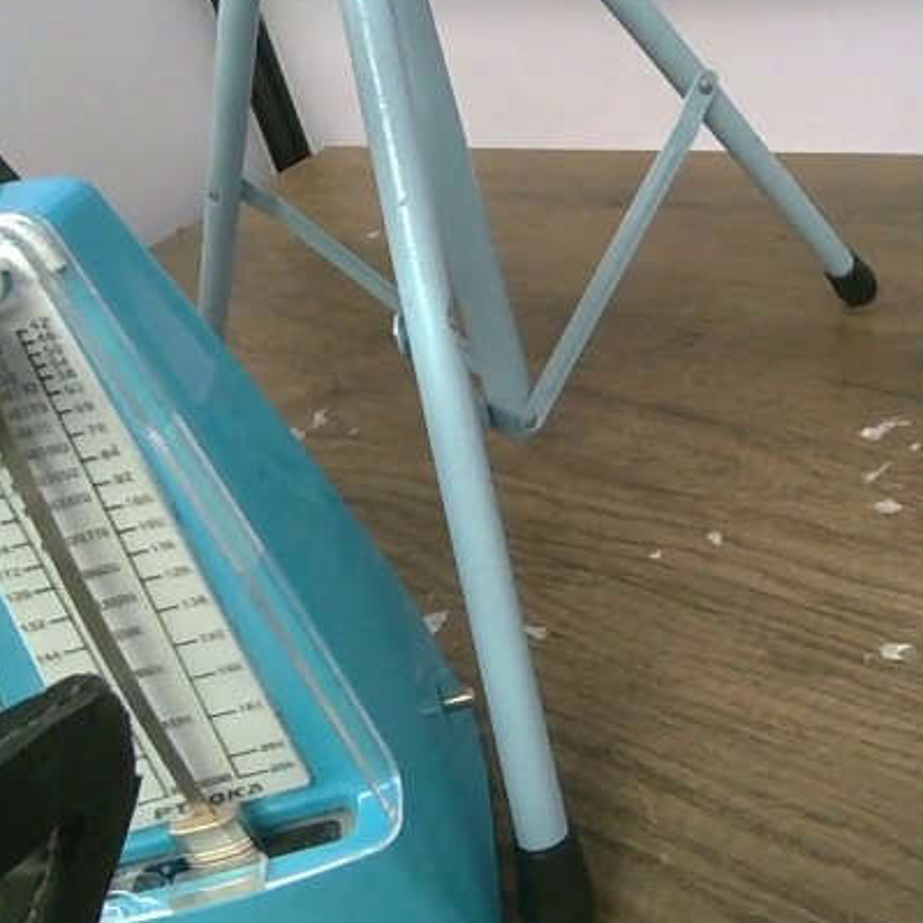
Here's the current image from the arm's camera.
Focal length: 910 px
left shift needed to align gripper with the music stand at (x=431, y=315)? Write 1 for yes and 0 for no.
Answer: 1
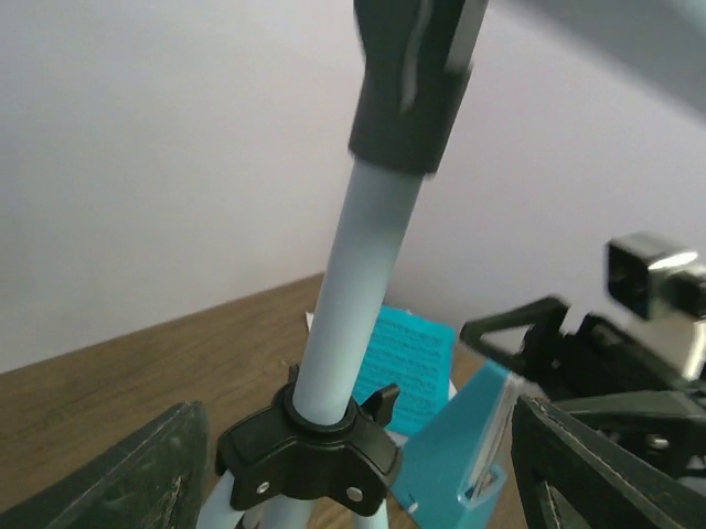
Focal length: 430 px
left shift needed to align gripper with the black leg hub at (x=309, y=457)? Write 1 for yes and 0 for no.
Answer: 1
